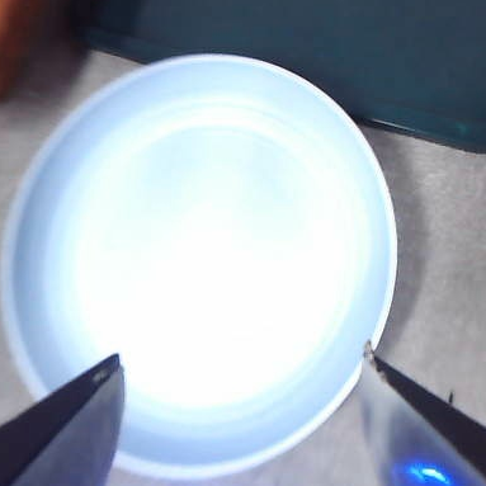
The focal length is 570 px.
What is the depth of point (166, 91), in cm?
30.8
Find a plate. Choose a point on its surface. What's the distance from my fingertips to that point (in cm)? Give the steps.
Where the fingertips would meet: pixel (246, 395), depth ≈ 12.3 cm
Plate: pixel (202, 225), depth ≈ 30.0 cm
Forward = object depth - fingertip depth = 30.0 - 12.3 = 17.7 cm
Right of the fingertips ≈ -2.2 cm
Down from the fingertips ≈ -4.7 cm
Distance = √(forward² + right² + down²) = √(17.7² + (-2.2)² + (-4.7)²) = 18.4 cm
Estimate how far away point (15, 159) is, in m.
0.34
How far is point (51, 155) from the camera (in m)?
0.31
